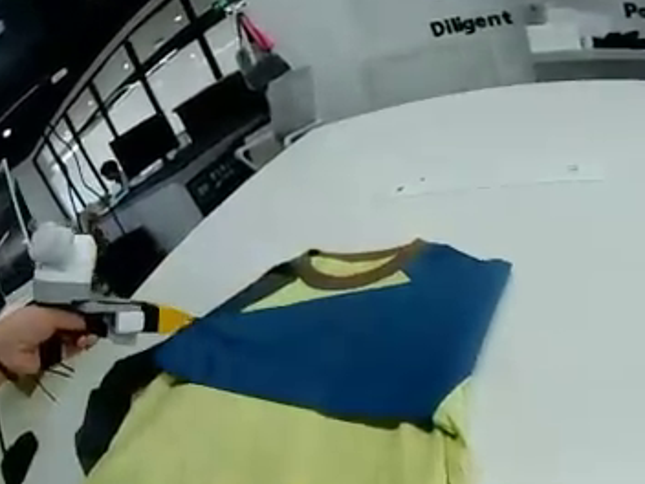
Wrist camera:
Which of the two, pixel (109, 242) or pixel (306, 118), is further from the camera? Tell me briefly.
That's pixel (109, 242).
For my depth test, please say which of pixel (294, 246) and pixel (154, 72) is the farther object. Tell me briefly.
Pixel (154, 72) is further away.
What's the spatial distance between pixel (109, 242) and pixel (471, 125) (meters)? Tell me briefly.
About 2.76 m.
